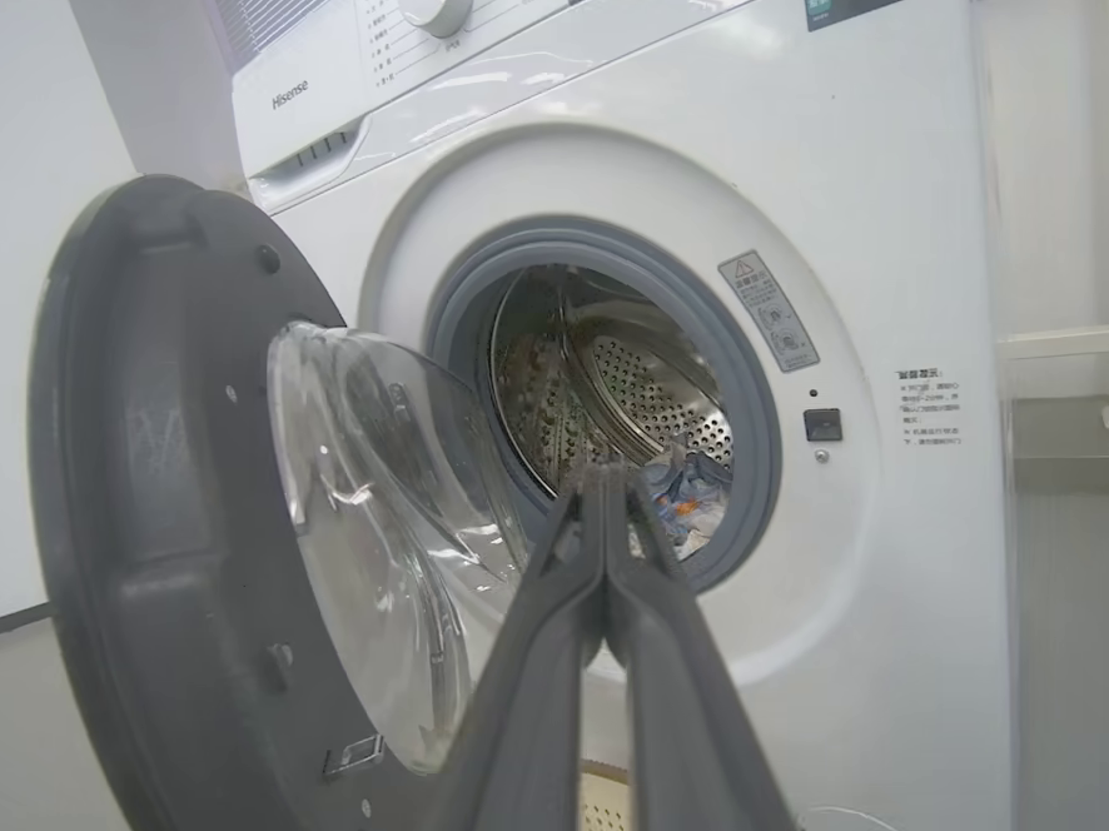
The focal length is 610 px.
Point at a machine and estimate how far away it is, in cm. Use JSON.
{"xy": [617, 178], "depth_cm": 38.5}
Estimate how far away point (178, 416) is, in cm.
20.0
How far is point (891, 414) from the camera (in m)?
0.338
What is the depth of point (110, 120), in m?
1.420
